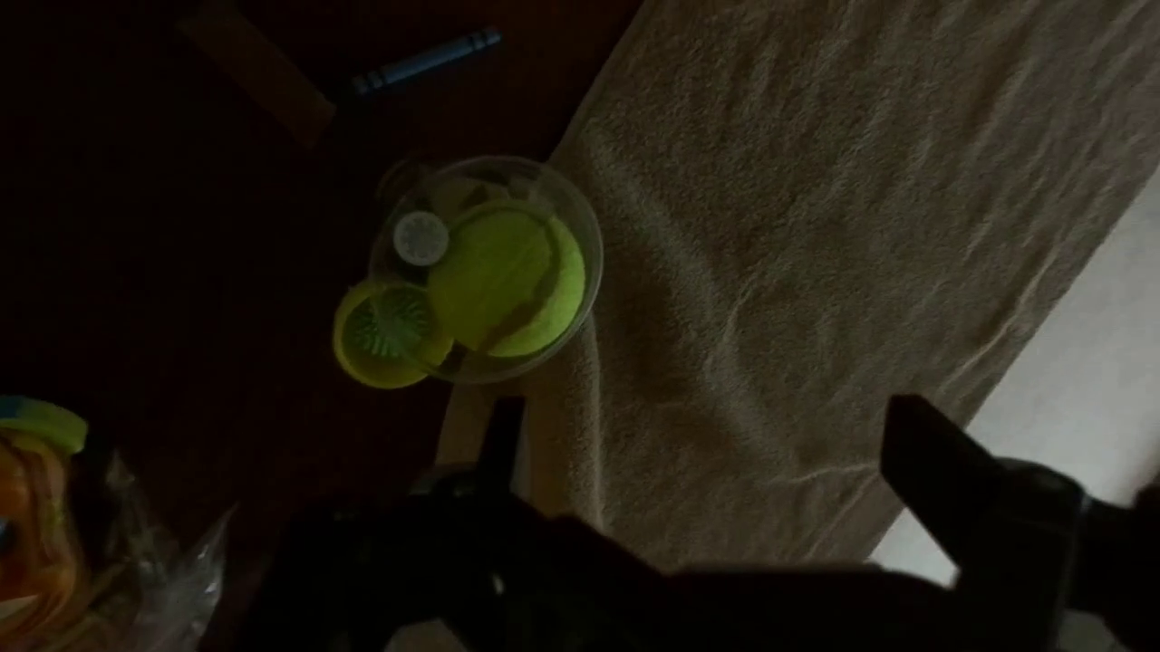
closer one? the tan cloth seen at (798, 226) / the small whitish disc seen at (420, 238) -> small whitish disc
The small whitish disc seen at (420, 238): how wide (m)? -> 0.019
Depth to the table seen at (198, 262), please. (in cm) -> 31.6
